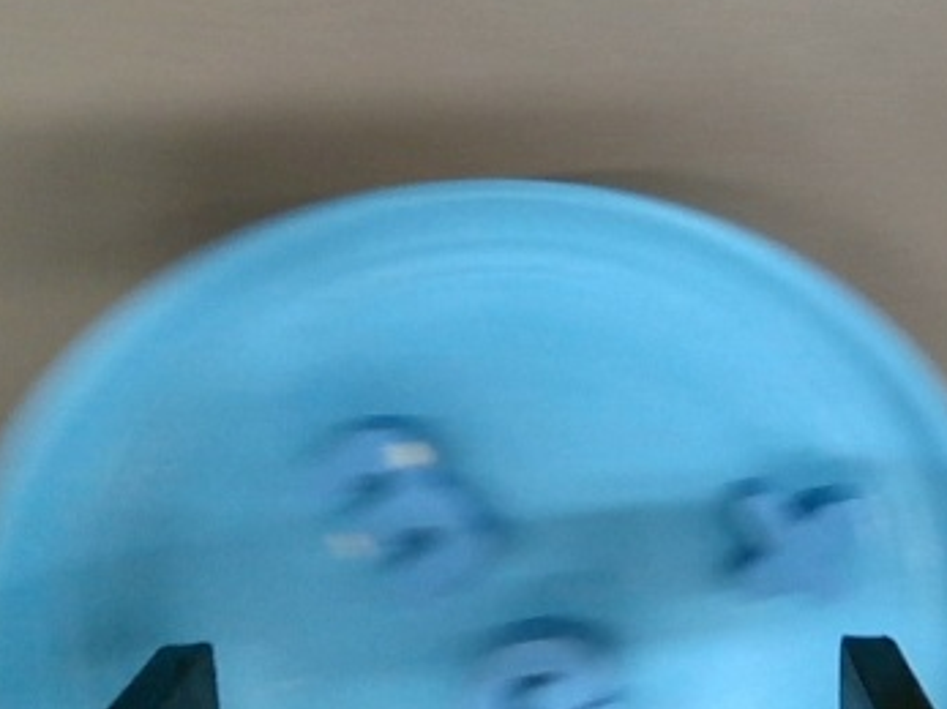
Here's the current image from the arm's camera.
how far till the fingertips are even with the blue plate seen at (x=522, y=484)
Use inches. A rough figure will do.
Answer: About 2 in
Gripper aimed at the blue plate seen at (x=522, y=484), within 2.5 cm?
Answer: Yes
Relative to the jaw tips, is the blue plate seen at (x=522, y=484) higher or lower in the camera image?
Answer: Higher
